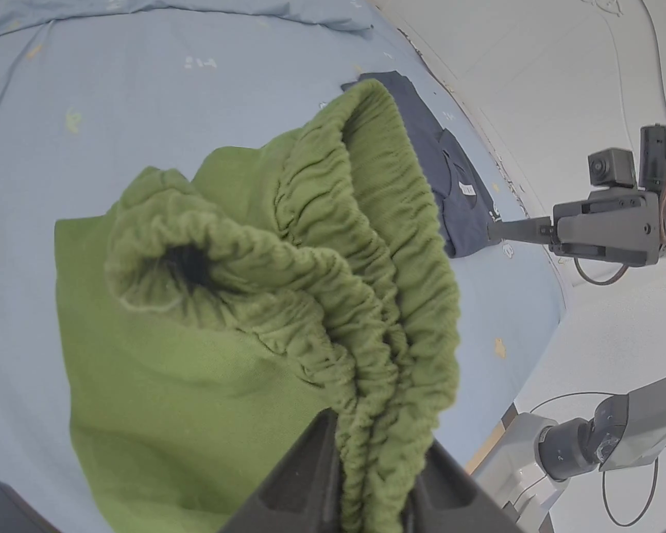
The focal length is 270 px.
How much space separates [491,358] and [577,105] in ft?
2.246

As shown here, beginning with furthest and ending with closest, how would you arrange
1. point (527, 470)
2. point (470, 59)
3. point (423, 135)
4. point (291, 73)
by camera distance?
point (470, 59) > point (423, 135) > point (291, 73) > point (527, 470)

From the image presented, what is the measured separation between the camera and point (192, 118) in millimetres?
295

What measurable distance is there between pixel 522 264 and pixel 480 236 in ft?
0.587

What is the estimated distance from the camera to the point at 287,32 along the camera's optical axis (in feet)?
1.537

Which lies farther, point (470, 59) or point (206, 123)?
point (470, 59)

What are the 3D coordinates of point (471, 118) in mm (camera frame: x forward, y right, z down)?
(697, 416, -464)

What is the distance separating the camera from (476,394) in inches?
12.48

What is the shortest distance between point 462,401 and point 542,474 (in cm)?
17.6

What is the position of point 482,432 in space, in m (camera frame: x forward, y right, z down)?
(0.298, 0.202, 0.233)

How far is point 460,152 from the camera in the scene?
0.520 metres

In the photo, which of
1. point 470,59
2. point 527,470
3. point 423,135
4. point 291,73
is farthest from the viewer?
point 470,59

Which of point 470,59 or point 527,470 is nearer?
point 527,470

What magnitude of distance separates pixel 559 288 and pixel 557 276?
3.4cm

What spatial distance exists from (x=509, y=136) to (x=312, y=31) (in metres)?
0.606

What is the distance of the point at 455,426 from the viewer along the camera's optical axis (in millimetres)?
285

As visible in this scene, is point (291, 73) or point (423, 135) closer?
point (291, 73)

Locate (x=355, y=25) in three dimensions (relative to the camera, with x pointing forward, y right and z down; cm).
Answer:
(56.6, 4.1, -64.4)

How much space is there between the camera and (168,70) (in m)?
0.304

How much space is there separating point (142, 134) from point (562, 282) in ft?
3.024

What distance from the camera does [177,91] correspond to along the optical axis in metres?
0.298

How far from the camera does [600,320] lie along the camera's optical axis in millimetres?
502

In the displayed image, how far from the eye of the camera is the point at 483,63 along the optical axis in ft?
2.042
